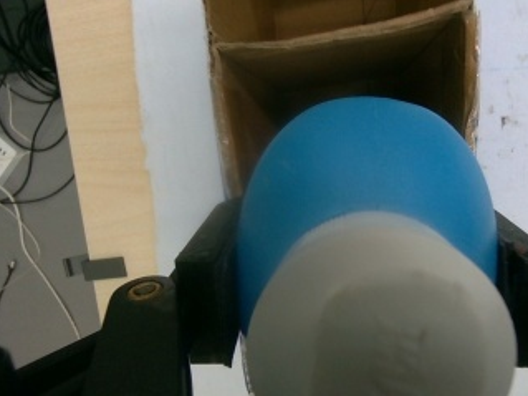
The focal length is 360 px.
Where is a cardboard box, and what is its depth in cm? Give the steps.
Location: (305, 52)
Edge pixels: (214, 96), (475, 96)
Size in the image = 475 − 214 = 261 px
Physical size ≈ 9.9 cm
Distance from the camera = focal length × physical size / size in the image = 360 × 9.9 / 261 = 13.7 cm
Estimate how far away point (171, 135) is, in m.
0.32
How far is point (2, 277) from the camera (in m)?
1.09
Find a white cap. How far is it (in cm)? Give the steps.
Location: (381, 320)
Edge pixels: (257, 304), (504, 304)
Size in the image = 504 − 257 = 247 px
Physical size ≈ 3.9 cm
Distance from the camera = focal length × physical size / size in the image = 360 × 3.9 / 247 = 5.7 cm
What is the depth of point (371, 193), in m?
0.07
